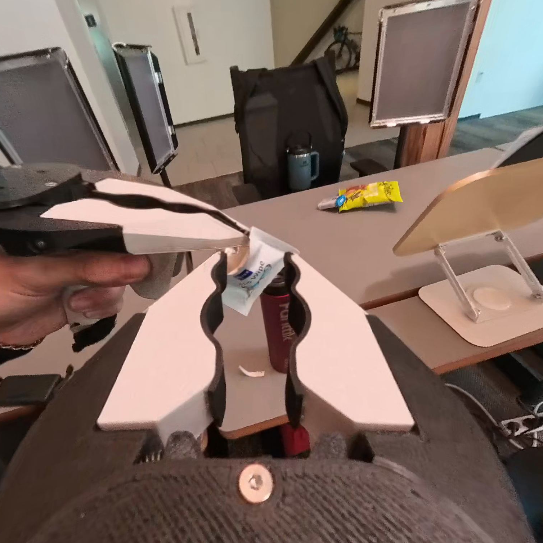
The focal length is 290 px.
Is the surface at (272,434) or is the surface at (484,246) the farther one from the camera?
The surface at (272,434)

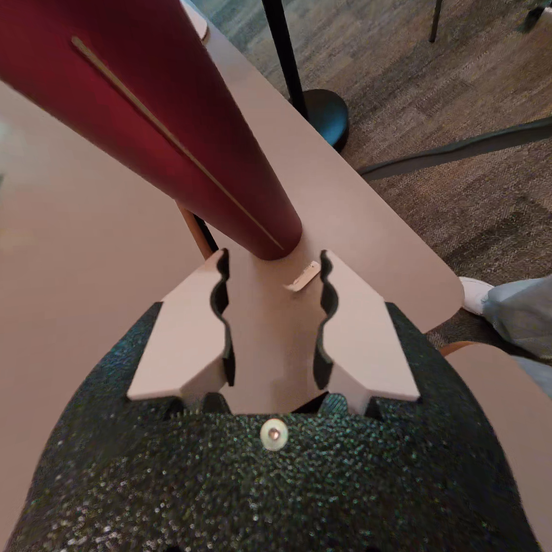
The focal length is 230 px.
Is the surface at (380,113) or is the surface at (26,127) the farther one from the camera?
The surface at (380,113)

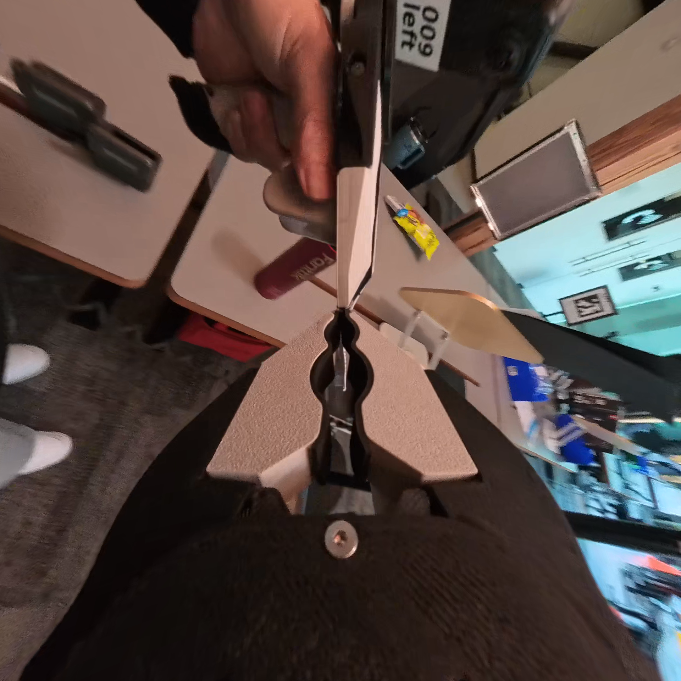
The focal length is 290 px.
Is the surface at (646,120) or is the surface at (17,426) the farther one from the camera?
The surface at (646,120)

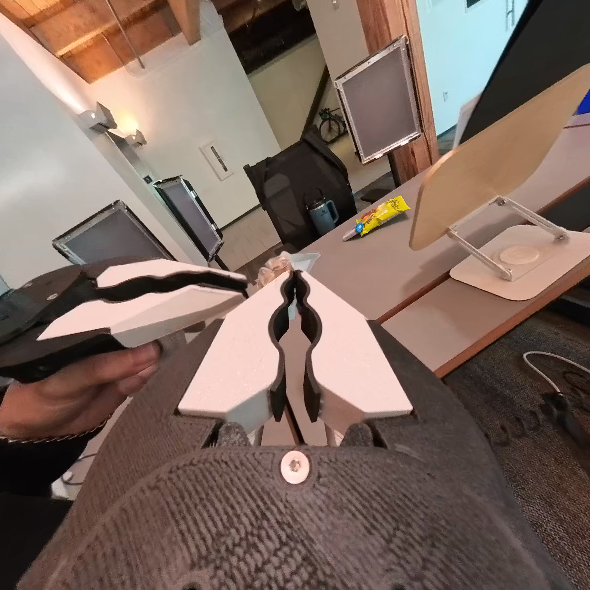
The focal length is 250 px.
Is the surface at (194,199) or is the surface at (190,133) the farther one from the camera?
The surface at (190,133)

